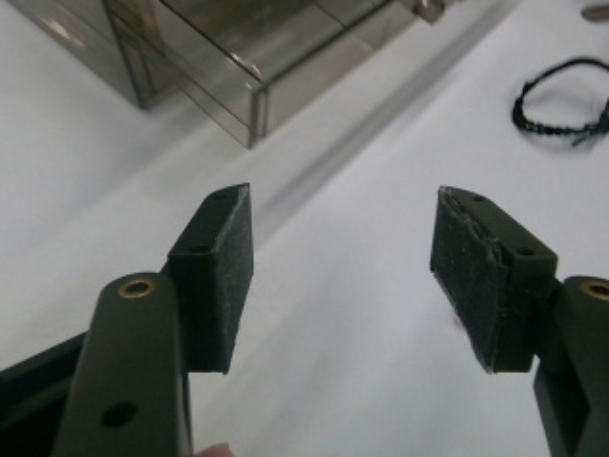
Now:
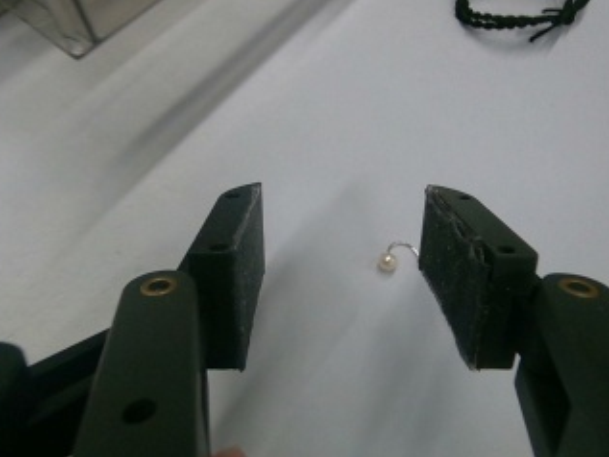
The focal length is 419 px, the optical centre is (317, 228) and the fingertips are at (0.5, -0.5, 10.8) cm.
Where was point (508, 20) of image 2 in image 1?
[556, 130]
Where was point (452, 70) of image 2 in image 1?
[509, 165]
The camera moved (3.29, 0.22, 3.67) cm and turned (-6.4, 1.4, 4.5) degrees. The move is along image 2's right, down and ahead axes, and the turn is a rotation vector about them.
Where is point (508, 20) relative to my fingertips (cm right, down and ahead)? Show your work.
In image 1: (556, 130)
Lens distortion: small
Without the rotation = (556, 130) rotated by (6.4, -1.4, -4.5) degrees = (540, 62)
Shift in y = 62 − 20 = 42 px
Pixels from centre = 62 − 228 = -166 px
Depth = (focal length × move down − pixels from centre × move ahead) ÷ shift = (419 × 0.22 − (-166) × 3.67) ÷ 42 = (92.18 − (-609.22)) ÷ 42 = 701.4 ÷ 42 = 16.7 cm
Right of the camera = (x − centre x) × depth ÷ focal length = (508 − 317) × 16.7 ÷ 419 = 7.6 cm
Down from the camera = (y − centre y) × depth ÷ focal length = (20 − 228) × 16.7 ÷ 419 = -8.3 cm
Offset = (right, down, depth) − fingertips = (7.6, -8.3, 16.7) − (0.5, -0.5, 10.8) = (7.1, -7.8, 5.9) cm
Between the fingers? no
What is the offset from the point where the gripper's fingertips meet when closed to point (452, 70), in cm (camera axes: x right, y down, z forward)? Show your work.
In image 1: (509, 165)
Lens distortion: small
Without the rotation = (509, 165) rotated by (6.4, -1.4, -4.5) degrees = (494, 102)
Shift in x = 494 − 452 = 42 px
Pixels from centre = 494 − 317 = 177 px
Depth = (focal length × move right − pixels from centre × move ahead) ÷ shift = (419 × 3.29 − 177 × 3.67) ÷ 42 = (1378.51 − 649.59) ÷ 42 = 728.92 ÷ 42 = 17.4 cm
Right of the camera = (x − centre x) × depth ÷ focal length = (452 − 317) × 17.4 ÷ 419 = 5.6 cm
Down from the camera = (y − centre y) × depth ÷ focal length = (70 − 228) × 17.4 ÷ 419 = -6.6 cm
Offset = (right, down, depth) − fingertips = (5.6, -6.6, 17.4) − (0.5, -0.5, 10.8) = (5.1, -6.1, 6.6) cm
Between the fingers? no
